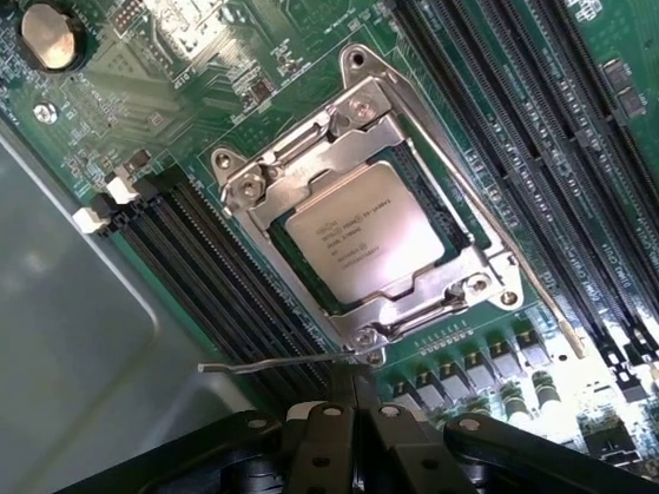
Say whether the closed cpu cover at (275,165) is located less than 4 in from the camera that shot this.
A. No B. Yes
A
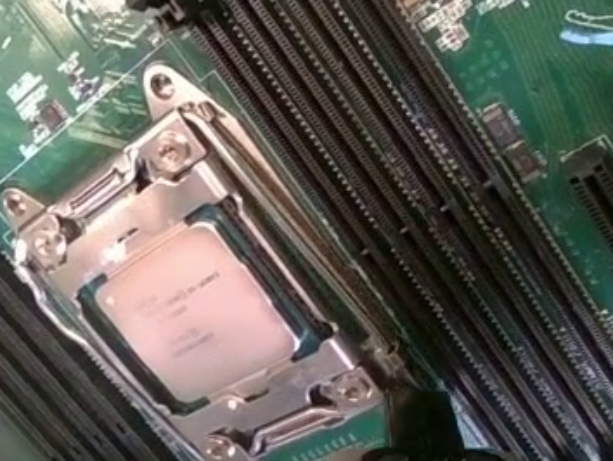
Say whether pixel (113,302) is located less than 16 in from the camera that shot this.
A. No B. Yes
B
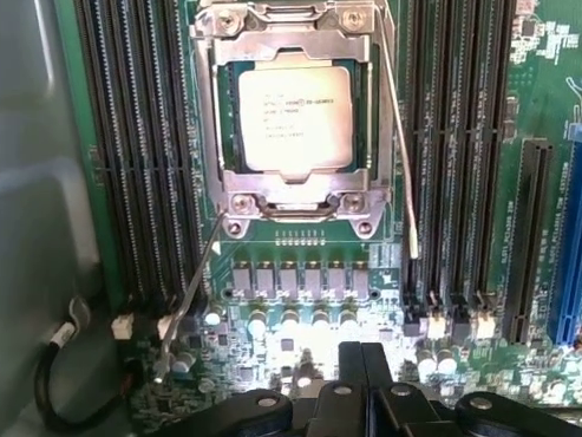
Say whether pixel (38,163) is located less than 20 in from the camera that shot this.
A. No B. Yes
B
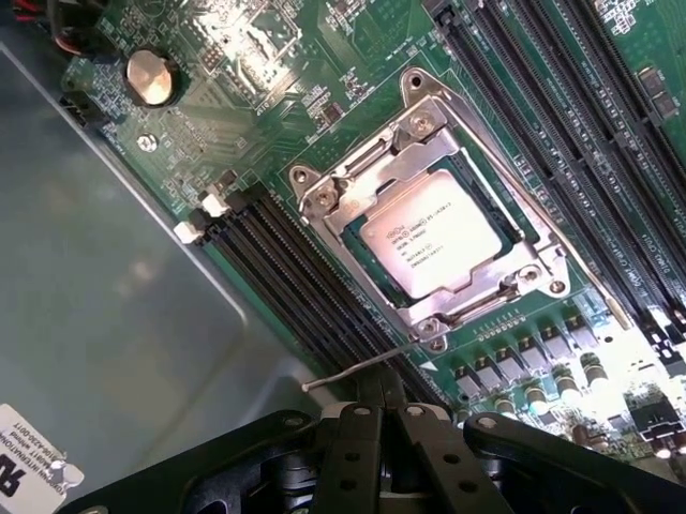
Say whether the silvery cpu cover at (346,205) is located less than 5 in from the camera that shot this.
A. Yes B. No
B
